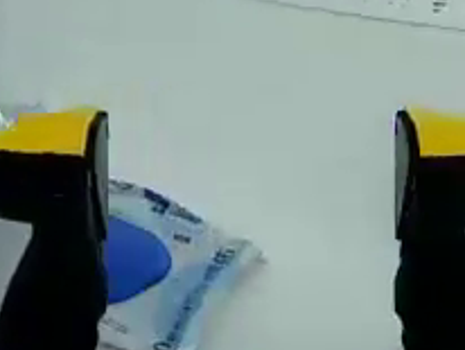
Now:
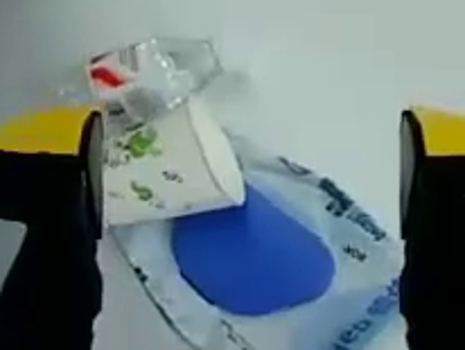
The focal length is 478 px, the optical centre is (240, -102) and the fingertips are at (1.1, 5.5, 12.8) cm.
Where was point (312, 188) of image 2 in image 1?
[138, 198]
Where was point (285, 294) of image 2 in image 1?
[139, 281]
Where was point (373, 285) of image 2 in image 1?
[203, 259]
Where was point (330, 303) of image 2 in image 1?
[173, 280]
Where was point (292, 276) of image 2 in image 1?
[140, 266]
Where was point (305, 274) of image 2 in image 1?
[149, 262]
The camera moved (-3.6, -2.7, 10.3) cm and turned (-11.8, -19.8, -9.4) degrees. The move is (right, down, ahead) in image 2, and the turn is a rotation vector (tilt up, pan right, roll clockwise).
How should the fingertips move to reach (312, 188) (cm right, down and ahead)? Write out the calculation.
Match in image 1: (138, 198)
Lens distortion: large, but it has little effect on this depth
Corrected for the turn = (138, 198) rotated by (11.8, 19.8, 9.4) degrees = (272, 64)
Parallax in y = 64 - 188 = -124 px
Pixels from centre = 64 - (-102) = 166 px
Depth = (focal length * move down - pixels from centre * move ahead) / parallax = (478 * (-2.7) - 166 * 10.3) / (-124) = (-1290.6 - 1709.8) / (-124) = -3000.4 / (-124) = 24.2 cm
Right of the camera: about 4.2 cm
Down from the camera: about 17.1 cm
From the fingertips = (right, down, depth) - fingertips = (4.2, 17.1, 24.2) - (1.1, 5.5, 12.8) = (3.1, 11.6, 11.4) cm
Between the fingers? no
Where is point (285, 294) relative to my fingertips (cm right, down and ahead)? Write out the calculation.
Match in image 1: (139, 281)
Lens distortion: too large to triangulate
Estimated depth: about 18.9 cm
Right of the camera: about 2.4 cm
Down from the camera: about 21.3 cm
From the fingertips = (right, down, depth) - fingertips = (2.4, 21.3, 18.9) - (1.1, 5.5, 12.8) = (1.3, 15.8, 6.1) cm
Between the fingers? no
